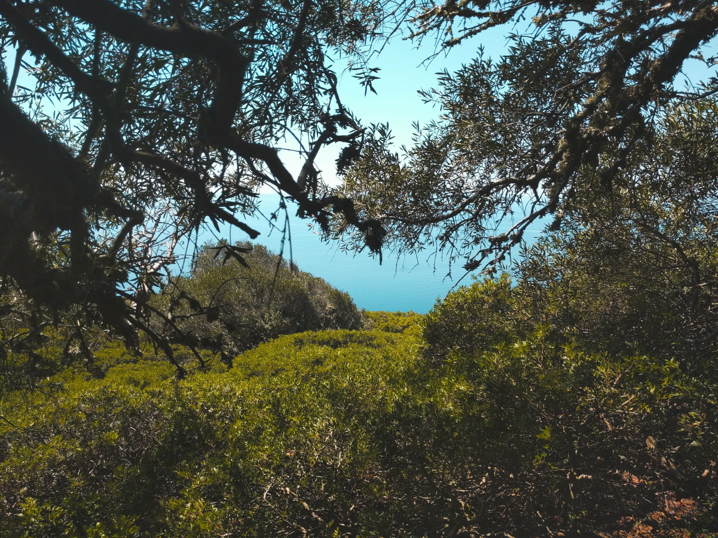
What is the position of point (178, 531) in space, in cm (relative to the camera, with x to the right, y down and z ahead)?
(-134, 195, 297)

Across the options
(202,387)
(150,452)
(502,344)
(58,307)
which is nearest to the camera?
(58,307)

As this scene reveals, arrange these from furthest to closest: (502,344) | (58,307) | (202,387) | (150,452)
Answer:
(202,387) > (150,452) > (502,344) > (58,307)

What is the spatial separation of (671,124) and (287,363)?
23.0 ft

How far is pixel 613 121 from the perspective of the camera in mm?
3807

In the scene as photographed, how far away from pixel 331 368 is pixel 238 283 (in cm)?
963

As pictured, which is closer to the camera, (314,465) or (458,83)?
(314,465)

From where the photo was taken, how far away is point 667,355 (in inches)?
159

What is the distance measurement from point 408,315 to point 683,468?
53.6 ft

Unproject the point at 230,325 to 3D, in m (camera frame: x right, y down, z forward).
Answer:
(-1.14, 0.50, 3.55)

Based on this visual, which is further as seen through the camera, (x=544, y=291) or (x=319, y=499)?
(x=544, y=291)

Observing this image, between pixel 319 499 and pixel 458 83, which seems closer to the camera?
pixel 319 499

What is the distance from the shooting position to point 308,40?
3.48 m

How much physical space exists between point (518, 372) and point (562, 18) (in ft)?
13.2

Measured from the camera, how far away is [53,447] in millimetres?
4250

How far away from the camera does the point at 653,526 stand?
3.41 metres

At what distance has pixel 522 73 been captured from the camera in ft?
14.6

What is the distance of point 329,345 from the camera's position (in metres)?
10.2

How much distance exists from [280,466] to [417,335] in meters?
5.37

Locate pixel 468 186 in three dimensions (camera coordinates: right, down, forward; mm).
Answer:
(1349, -1017, 4926)

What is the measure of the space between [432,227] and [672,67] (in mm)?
2790

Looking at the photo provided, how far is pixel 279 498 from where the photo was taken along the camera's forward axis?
10.2 feet

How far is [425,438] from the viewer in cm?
327
